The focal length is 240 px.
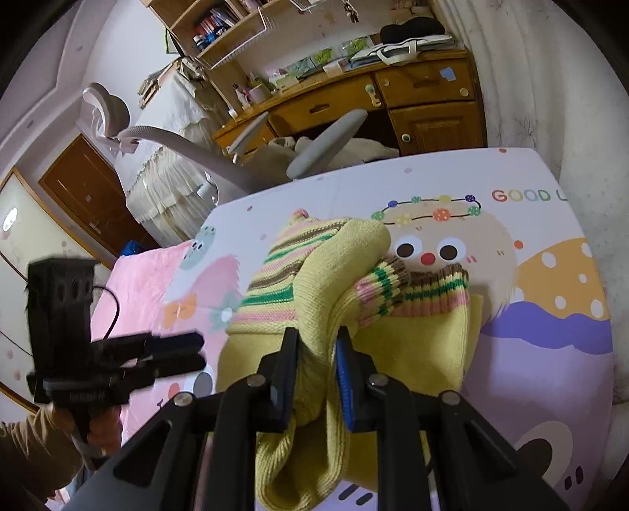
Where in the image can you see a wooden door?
(87, 197)

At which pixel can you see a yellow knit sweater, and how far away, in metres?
(354,283), 0.131 metres

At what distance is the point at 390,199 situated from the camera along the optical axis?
0.285 meters

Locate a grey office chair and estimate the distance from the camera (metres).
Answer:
(322, 146), 0.443 metres

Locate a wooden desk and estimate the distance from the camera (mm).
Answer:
(413, 102), 638 mm

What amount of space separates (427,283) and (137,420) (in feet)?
1.615

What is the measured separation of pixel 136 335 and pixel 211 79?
140.7 cm

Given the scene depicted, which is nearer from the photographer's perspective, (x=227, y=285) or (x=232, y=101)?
(x=227, y=285)

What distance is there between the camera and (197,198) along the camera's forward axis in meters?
1.344

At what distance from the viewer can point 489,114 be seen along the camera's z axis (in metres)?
0.519

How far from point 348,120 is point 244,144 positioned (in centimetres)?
55.5

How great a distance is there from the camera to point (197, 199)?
1.344m

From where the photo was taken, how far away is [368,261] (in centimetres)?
14.0

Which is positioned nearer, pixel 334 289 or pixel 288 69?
pixel 334 289

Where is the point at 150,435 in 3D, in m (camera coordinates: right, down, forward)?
(-0.050, 0.049, 0.046)

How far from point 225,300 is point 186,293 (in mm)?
129

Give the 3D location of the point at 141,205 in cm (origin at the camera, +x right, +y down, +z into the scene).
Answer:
(-154.2, -57.9, 166.4)

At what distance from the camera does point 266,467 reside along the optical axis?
8.3 centimetres

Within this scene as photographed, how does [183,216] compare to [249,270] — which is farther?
[183,216]

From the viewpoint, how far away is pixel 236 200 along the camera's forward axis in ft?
1.657

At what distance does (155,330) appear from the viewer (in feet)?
1.263

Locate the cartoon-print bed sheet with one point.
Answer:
(531, 299)
